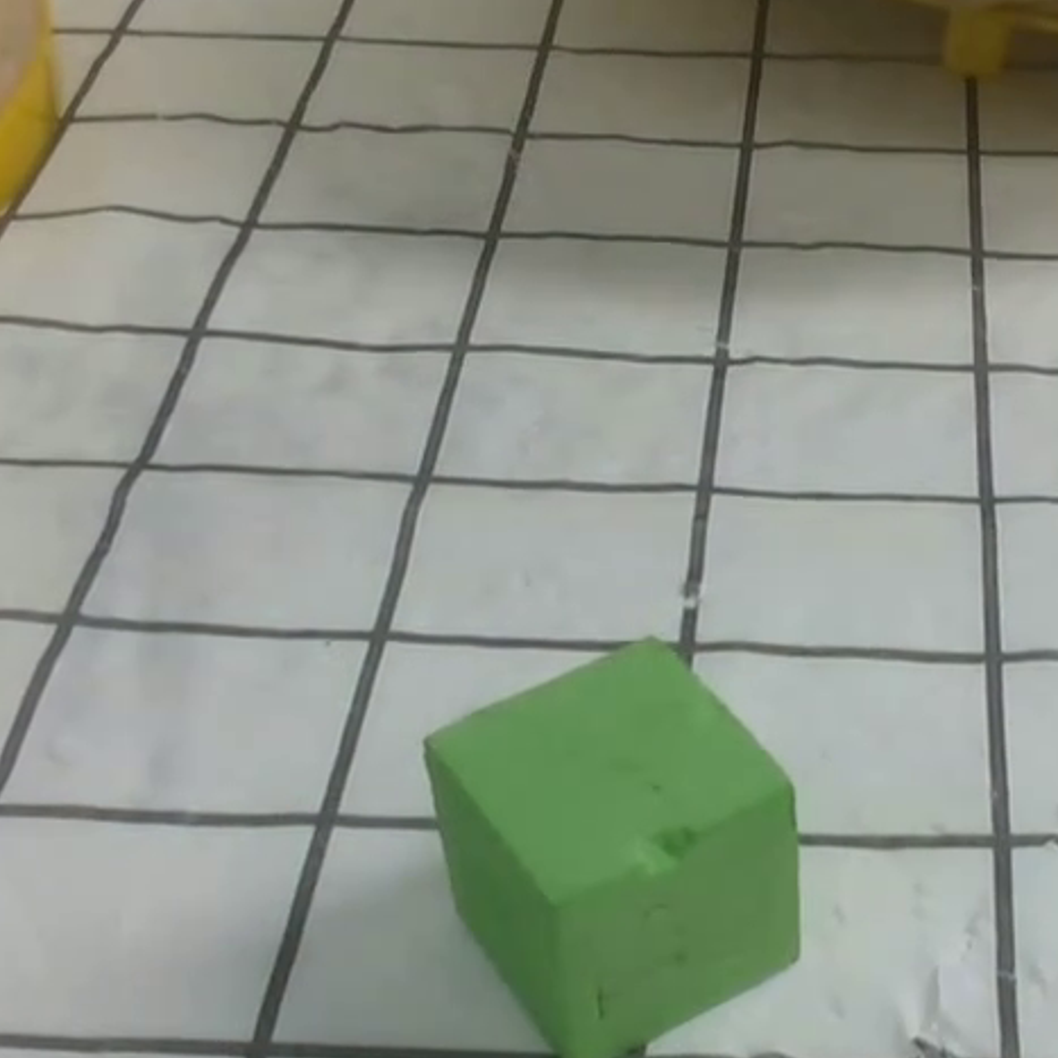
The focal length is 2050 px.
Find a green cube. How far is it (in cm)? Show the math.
Position in the image: (606, 782)
Edge pixels: (543, 684), (705, 1008)
Span in pixels = sqrt((705 - 543)^2 + (1008 - 684)^2) = 362 px
Actual span: about 4.7 cm
Distance = focal length * actual span / span in pixels = 2050 * 4.7 / 362 = 26.6 cm
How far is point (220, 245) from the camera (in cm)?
40.7
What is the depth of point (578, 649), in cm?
32.3
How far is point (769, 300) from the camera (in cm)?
39.6
